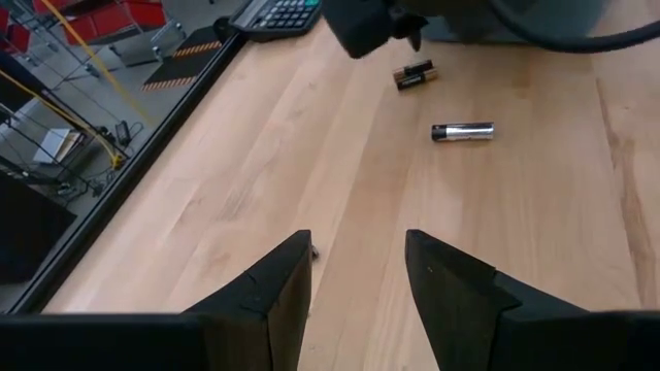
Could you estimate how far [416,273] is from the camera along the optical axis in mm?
97

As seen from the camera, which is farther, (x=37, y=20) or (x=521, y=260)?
(x=37, y=20)

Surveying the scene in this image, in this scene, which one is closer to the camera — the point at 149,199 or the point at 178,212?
the point at 178,212

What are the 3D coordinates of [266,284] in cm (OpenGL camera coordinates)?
(-1.3, -2.0, -6.8)

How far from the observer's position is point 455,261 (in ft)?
0.267

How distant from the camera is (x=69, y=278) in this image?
1.187 ft

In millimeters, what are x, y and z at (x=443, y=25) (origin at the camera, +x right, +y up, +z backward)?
(123, 181, -367)

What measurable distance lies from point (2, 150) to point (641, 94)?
3596 mm

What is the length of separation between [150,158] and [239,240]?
0.771 ft

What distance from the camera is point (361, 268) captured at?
0.799ft

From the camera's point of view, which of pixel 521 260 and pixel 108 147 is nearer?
pixel 521 260

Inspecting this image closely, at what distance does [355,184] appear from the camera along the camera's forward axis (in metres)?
0.296

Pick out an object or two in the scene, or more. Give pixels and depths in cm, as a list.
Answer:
- silvery battery (461,131): 27.7 cm
- dark battery (417,78): 34.9 cm

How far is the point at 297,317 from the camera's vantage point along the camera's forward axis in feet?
0.278

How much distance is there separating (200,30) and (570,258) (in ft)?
14.176

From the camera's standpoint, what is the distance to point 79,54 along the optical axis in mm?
3700

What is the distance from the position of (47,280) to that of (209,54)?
10.712 ft

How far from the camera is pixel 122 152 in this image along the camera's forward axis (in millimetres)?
2581
